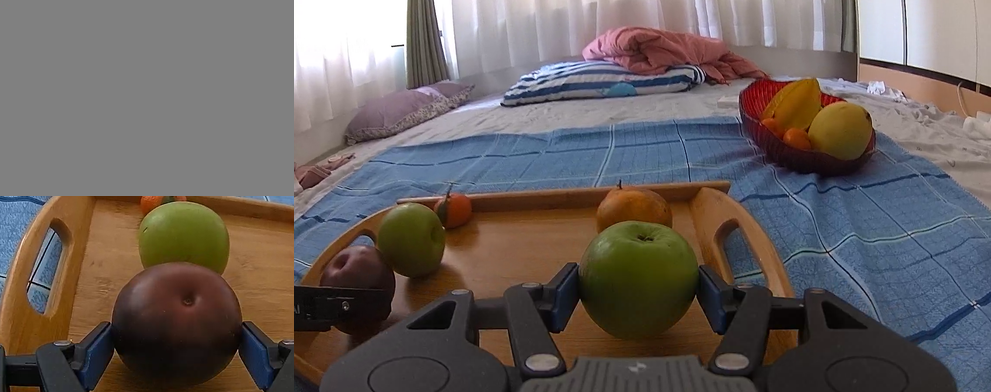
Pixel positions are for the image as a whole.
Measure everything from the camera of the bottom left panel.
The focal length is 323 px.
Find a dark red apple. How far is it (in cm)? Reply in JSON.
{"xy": [176, 323], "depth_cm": 12.6}
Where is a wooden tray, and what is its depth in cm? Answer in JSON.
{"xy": [274, 279], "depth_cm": 25.3}
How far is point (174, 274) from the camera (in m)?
0.14
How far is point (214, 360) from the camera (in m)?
0.13
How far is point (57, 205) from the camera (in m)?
0.23
